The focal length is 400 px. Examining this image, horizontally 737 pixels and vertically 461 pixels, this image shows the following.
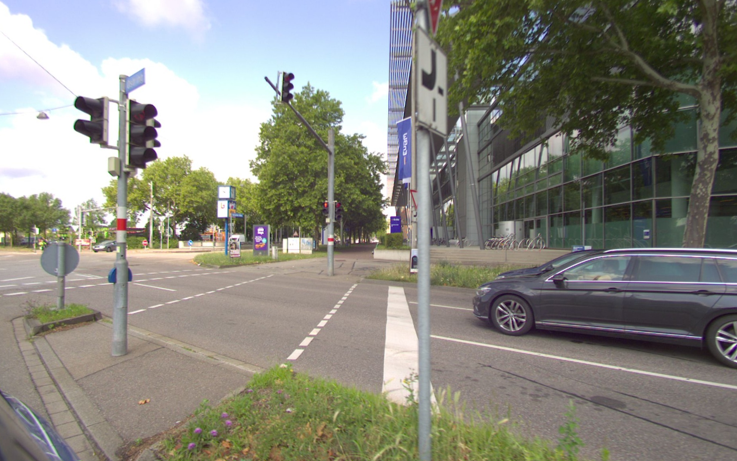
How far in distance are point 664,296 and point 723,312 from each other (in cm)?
60

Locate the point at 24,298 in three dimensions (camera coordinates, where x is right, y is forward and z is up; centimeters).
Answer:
(-943, 1064, -180)

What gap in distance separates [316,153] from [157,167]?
52.7 m

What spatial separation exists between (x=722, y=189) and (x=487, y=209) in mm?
35012

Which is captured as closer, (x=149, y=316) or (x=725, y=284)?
(x=725, y=284)

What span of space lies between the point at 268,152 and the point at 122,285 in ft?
94.4

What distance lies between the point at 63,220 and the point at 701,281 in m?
83.9

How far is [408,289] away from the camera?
13645 millimetres

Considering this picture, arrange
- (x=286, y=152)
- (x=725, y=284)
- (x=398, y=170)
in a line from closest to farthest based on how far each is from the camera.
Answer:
1. (x=725, y=284)
2. (x=286, y=152)
3. (x=398, y=170)

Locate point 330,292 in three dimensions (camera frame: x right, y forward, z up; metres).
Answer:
(-1.21, 12.72, -1.93)

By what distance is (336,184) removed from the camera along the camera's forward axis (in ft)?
122

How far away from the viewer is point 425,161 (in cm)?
2927

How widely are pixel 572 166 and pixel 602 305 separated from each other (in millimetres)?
27298

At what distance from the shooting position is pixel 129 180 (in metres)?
67.1

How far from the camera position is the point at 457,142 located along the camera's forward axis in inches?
545

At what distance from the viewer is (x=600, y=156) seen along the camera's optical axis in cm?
6516

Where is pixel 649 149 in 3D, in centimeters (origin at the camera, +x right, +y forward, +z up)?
(1005, 1456, 281)

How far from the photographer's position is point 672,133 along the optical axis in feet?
43.0

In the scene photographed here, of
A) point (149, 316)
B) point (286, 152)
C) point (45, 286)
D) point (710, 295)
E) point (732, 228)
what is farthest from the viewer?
point (286, 152)

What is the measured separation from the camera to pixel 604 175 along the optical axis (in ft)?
183

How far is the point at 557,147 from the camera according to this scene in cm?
3239

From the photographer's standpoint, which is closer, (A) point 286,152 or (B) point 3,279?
(B) point 3,279

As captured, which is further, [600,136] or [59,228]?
[59,228]
